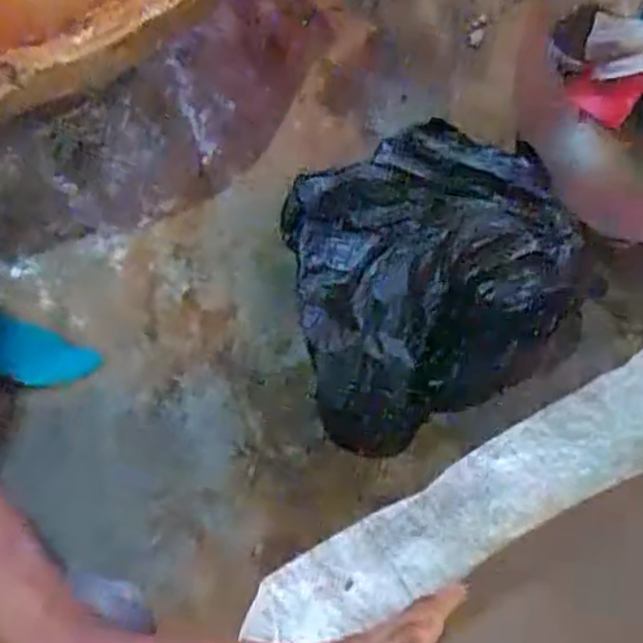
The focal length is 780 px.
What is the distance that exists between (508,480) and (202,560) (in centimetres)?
21.2

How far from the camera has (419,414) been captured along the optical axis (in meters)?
0.540

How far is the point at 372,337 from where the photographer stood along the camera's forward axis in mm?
526

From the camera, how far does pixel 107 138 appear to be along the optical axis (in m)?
0.594

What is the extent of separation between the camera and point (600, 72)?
564mm

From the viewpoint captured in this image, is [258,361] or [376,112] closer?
[258,361]

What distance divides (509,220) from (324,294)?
0.450 feet

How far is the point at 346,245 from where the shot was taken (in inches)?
21.55

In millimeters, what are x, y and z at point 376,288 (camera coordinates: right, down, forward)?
(38, -23, 534)

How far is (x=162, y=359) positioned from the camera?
1.846 ft

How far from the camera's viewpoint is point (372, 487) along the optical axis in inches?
21.05

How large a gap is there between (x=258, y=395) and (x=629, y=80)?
0.360m

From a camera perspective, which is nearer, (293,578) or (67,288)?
(293,578)

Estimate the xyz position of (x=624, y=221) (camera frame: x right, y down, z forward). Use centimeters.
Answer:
(22.8, -7.5, 57.3)

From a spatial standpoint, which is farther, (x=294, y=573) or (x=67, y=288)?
(x=67, y=288)

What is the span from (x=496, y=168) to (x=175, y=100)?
0.253 m

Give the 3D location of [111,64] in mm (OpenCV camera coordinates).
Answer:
(-161, -197, 588)

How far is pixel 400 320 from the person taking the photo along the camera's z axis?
20.74 inches

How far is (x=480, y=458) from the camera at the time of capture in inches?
21.01

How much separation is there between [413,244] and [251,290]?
120 millimetres

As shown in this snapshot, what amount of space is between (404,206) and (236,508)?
23.9 centimetres
